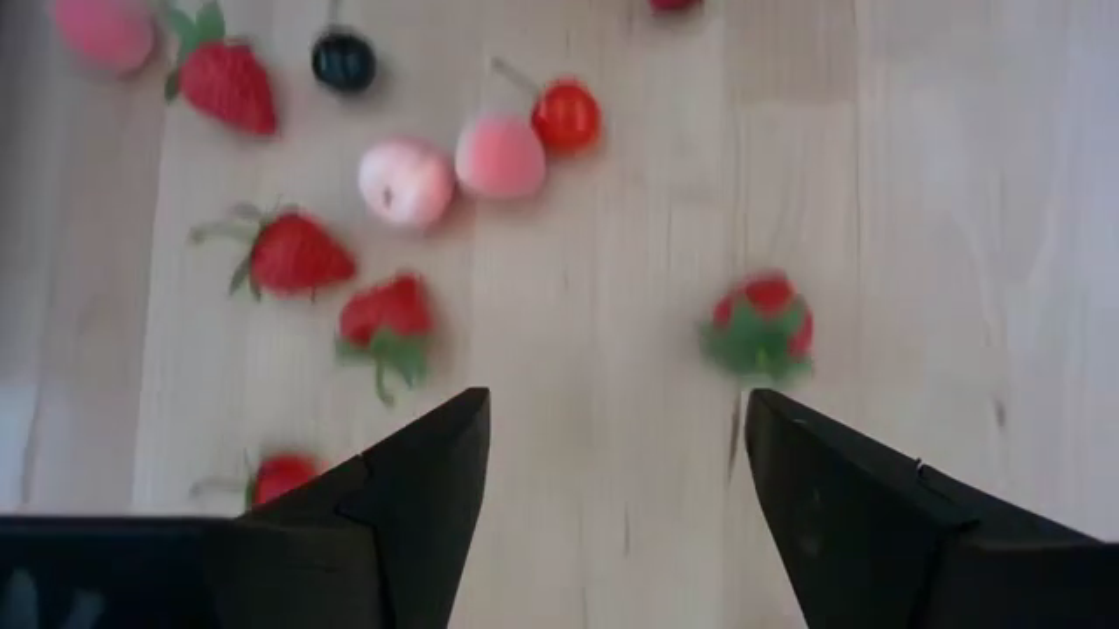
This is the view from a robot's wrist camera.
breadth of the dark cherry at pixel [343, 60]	2.3cm
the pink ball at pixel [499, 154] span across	3.1cm
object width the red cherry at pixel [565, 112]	2.3cm
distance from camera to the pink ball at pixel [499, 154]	19.1cm
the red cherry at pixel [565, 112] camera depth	19.9cm
